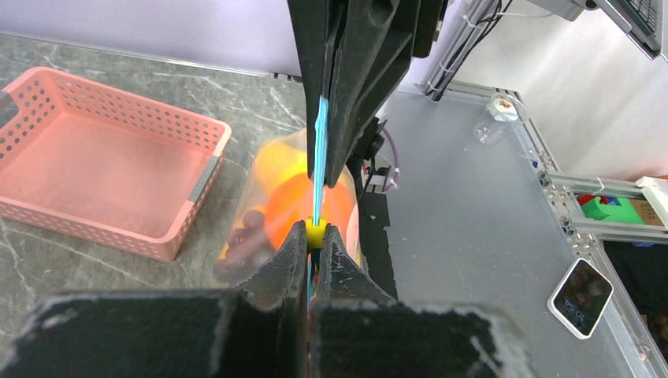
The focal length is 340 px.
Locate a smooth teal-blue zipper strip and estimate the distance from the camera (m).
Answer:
[320,149], 0.144 m

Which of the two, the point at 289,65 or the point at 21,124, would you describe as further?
the point at 289,65

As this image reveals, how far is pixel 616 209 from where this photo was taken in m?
0.766

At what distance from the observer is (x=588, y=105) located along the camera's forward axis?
1214 mm

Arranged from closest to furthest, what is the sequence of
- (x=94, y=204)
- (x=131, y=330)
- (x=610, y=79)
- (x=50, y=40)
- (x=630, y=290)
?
(x=131, y=330), (x=94, y=204), (x=50, y=40), (x=630, y=290), (x=610, y=79)

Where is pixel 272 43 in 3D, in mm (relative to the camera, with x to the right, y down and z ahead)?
(-128, -313, 720)

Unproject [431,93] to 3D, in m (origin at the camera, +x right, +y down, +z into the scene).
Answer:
(0.236, -0.235, 0.817)

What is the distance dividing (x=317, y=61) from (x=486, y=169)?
0.681 m

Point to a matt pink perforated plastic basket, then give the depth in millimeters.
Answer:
(102,166), 511 millimeters

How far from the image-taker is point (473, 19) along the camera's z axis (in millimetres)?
674

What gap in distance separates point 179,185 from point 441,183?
0.474 meters

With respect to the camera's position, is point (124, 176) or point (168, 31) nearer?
point (124, 176)

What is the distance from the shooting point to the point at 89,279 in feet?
1.396

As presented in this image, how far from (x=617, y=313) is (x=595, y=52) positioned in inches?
31.91

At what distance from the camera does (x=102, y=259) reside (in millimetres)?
441

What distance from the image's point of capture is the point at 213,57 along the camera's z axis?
2.421 ft

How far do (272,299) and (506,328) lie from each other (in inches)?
1.99

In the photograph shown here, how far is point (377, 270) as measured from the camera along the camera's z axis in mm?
525

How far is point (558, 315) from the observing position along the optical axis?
0.557 meters
